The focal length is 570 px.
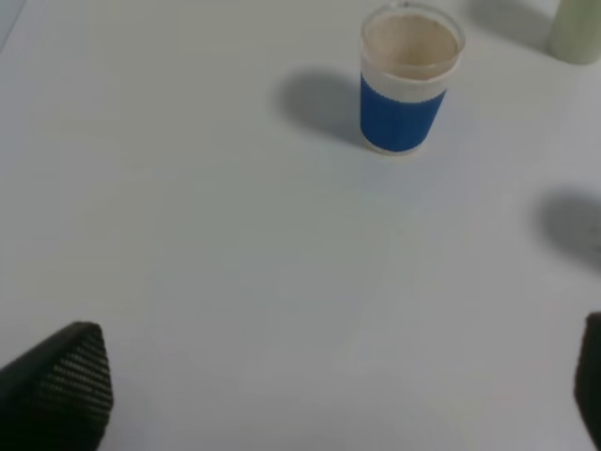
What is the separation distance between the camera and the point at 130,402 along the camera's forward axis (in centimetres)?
10.0

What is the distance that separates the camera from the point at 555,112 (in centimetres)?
46.3

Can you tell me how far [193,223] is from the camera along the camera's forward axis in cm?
38.6

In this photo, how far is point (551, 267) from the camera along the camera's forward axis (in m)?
0.373

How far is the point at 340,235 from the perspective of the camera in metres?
0.383

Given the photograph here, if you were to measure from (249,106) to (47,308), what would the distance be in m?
0.215

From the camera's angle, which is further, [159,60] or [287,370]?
[159,60]

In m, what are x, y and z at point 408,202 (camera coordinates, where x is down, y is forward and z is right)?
(-0.018, 0.402, 0.072)

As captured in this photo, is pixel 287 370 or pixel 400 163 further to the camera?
pixel 400 163

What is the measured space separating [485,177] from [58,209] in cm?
30.2

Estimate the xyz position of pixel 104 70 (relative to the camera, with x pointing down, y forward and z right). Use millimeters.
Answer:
(-132, 481, -169)

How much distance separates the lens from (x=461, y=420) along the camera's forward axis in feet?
1.016

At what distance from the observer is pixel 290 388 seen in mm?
317

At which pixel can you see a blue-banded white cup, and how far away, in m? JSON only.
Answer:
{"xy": [404, 79], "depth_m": 0.356}

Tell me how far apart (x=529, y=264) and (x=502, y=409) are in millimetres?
103

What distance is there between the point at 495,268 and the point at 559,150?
0.421 feet

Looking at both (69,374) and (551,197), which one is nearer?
(69,374)

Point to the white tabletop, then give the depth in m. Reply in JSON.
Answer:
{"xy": [189, 216], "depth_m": 0.390}

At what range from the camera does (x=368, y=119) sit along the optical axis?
1.337ft
